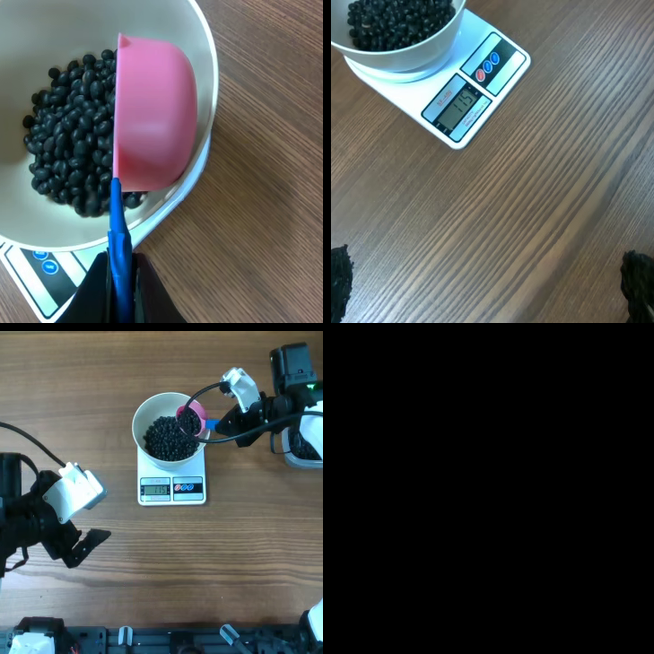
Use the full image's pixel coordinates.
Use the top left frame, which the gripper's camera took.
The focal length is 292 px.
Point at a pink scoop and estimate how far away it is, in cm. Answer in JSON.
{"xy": [152, 121], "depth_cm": 12.0}
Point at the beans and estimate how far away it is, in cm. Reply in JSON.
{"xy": [71, 130], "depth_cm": 19.7}
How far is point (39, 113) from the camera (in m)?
0.220
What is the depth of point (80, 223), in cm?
18.5
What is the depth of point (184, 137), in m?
0.124
